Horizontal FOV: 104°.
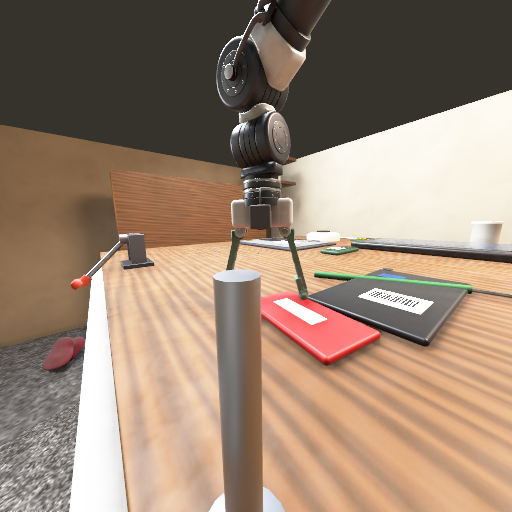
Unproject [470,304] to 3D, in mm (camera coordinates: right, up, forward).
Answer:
(373, -84, 346)

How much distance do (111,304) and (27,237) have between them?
5.957ft

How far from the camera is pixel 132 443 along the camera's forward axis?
0.444 ft

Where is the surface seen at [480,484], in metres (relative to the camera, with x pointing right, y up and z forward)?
(0.126, -0.129, 0.112)

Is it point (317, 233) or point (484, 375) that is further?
point (317, 233)

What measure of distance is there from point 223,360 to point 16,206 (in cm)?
220.8

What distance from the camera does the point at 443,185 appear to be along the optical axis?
4.241ft

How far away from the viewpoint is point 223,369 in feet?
0.22

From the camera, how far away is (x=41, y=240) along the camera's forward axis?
1519mm

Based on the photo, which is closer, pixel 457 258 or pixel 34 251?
pixel 457 258

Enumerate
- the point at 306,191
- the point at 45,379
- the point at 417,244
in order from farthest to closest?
the point at 306,191
the point at 45,379
the point at 417,244

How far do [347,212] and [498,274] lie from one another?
136.6 cm

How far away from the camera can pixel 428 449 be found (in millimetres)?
129

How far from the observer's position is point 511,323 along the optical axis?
0.926ft

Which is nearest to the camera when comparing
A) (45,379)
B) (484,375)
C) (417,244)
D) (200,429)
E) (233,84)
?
(200,429)

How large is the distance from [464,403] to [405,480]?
0.315 ft

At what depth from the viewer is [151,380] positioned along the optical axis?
18.9 cm

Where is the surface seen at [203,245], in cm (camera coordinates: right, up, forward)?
(-33.5, 6.7, 127.2)

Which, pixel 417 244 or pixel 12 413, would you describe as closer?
pixel 417 244

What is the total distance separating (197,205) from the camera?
175.4cm

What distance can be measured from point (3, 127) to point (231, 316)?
230.3 cm

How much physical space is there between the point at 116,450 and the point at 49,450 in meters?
1.07

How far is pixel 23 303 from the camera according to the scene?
1503 millimetres
